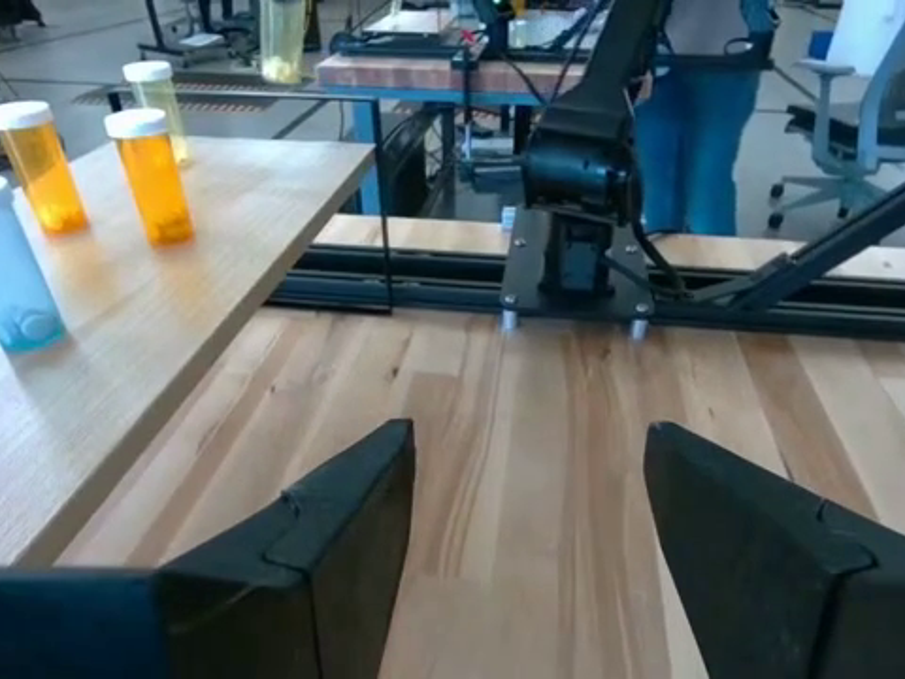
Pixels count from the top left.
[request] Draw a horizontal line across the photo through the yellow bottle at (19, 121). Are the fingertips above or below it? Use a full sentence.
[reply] In the photo, the fingertips are below the yellow bottle at (19, 121).
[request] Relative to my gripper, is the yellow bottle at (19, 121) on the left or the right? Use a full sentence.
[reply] In this image, the yellow bottle at (19, 121) sits on the gripper's left.
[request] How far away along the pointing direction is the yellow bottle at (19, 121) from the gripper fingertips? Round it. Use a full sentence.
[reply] The approach-axis offset between the TCP and the yellow bottle at (19, 121) is 21cm.
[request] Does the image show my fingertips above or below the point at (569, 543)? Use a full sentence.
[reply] The fingertips appear above the point at (569, 543) in the image.
